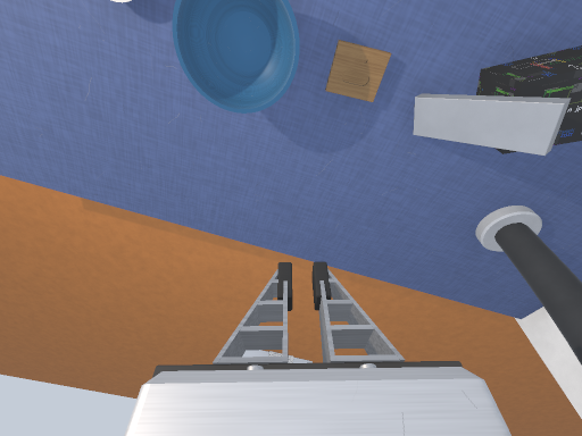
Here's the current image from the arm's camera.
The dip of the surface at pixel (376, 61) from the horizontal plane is 0 deg.
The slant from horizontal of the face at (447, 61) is 0 deg.
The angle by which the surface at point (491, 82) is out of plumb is 0 deg.
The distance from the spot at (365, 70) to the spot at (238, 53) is 156mm.
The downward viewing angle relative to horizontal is 52 deg.
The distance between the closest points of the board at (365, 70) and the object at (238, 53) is 51mm.
